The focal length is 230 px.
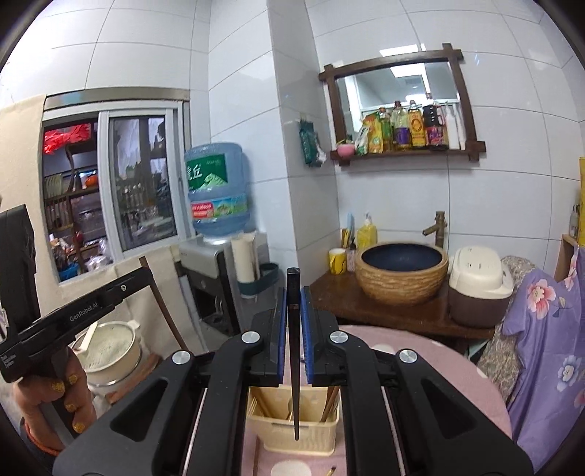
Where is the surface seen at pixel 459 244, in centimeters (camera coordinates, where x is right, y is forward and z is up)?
(77.9, 84.6, -3.6)

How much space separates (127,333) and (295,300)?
797 millimetres

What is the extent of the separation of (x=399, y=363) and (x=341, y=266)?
3.439 feet

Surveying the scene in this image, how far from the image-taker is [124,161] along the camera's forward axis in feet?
2.637

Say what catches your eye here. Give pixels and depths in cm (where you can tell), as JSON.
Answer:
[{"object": "loose stick", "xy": [331, 470]}, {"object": "table", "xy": [438, 362], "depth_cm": 42.0}]

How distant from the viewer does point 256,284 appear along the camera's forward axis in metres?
0.838

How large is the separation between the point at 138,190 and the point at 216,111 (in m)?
0.575

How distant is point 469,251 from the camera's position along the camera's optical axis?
601 millimetres

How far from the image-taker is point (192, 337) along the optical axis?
105.1cm

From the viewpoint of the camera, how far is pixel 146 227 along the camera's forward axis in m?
0.923

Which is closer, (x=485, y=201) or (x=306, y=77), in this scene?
(x=485, y=201)

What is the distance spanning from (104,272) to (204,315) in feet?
1.818

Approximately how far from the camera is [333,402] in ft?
0.821

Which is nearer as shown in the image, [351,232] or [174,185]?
[174,185]

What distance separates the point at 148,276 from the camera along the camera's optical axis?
17.9cm

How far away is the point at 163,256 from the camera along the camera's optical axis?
0.939 metres

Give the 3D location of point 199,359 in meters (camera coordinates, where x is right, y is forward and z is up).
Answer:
(-0.034, 0.068, -0.045)

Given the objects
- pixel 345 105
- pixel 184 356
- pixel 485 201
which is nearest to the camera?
pixel 184 356
